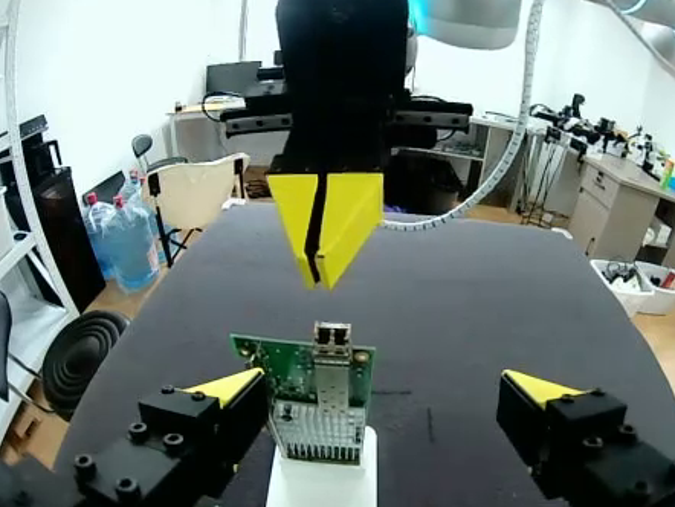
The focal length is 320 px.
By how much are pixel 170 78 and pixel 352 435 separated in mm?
2984

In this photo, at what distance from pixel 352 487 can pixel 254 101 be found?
26.5cm

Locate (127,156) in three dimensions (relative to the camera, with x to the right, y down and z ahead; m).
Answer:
(-1.631, -0.728, 1.997)

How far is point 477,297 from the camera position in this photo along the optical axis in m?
0.386

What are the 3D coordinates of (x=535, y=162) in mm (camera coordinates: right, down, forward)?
(1575, -753, 2168)

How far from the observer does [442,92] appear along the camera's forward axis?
7.978 feet

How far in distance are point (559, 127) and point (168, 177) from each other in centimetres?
222.2

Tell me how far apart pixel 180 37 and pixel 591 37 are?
3685 millimetres

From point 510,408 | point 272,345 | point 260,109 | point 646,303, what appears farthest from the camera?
point 646,303

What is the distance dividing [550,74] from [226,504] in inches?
127.09

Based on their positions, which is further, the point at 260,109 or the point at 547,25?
the point at 547,25

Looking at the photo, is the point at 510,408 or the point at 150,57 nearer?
the point at 510,408

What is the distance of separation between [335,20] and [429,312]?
320 millimetres

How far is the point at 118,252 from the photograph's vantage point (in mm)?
1422

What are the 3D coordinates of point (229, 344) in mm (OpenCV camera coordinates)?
(-117, 95, 320)

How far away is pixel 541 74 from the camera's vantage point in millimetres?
2081

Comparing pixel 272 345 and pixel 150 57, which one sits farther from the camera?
pixel 150 57

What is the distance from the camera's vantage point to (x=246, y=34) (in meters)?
2.558

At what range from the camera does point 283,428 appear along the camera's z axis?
0.176 m

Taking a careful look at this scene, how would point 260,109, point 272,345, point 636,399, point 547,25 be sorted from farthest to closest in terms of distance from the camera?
point 547,25 > point 636,399 > point 260,109 > point 272,345

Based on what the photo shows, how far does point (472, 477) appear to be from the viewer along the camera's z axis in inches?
7.66

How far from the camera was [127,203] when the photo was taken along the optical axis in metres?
1.429

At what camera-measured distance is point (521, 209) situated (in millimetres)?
2387
